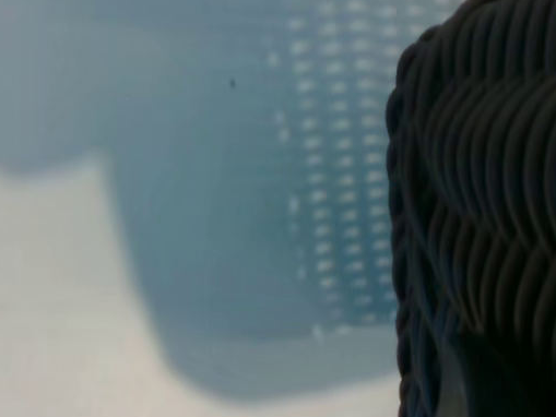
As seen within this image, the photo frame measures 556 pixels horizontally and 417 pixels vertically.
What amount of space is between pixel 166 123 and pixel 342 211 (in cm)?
6.7

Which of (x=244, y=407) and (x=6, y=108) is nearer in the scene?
(x=6, y=108)

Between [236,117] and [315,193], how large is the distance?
0.037m

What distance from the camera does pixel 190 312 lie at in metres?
0.172

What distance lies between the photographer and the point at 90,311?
16.1cm

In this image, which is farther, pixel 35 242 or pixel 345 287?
pixel 345 287

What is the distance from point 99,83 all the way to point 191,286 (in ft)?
0.212

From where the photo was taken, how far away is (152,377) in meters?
0.173

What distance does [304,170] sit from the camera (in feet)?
0.589

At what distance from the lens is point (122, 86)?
15.0 cm

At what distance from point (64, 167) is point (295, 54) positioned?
74mm

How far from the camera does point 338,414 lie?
0.208 meters

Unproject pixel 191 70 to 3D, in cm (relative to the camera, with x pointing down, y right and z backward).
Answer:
(-3.9, -2.4, -15.7)

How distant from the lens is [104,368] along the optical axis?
0.547 ft

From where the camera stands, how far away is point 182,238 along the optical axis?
166 millimetres

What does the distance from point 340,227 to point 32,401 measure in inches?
4.18

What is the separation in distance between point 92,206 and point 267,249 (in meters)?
0.056

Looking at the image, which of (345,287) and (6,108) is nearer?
(6,108)

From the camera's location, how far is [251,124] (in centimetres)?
16.8

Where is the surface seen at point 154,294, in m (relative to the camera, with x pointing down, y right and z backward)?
(0.025, -0.036, -0.166)

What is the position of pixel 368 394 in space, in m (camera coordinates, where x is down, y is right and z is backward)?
(0.068, 0.033, -0.213)
